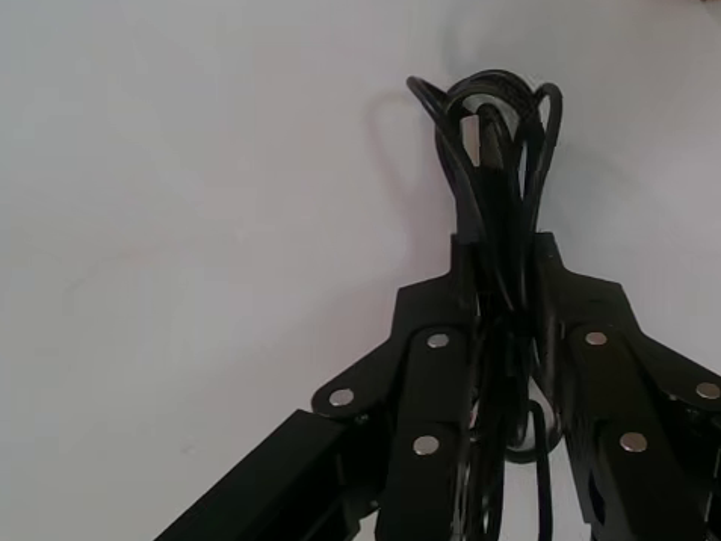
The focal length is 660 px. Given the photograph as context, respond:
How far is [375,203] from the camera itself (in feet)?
0.552

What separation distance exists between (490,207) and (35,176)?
0.333 feet

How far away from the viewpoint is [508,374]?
144 mm

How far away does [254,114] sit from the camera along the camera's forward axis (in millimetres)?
164

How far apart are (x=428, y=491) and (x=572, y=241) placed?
0.113 m

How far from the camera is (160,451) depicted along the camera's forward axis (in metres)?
0.162

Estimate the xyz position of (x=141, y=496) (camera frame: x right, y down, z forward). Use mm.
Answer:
(-49, 52, 162)

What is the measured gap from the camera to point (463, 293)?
5.00 inches

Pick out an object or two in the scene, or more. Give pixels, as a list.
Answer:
- thin black coiled cable (492, 123)

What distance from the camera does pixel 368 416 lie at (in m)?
0.100

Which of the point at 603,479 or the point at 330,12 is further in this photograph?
the point at 330,12

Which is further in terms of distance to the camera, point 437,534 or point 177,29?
point 177,29

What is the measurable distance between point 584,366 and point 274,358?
86 mm

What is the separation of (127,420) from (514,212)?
0.330 feet

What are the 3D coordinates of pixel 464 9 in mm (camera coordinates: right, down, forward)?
(28, -69, 171)

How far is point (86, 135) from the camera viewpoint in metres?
0.159

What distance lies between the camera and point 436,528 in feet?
0.251
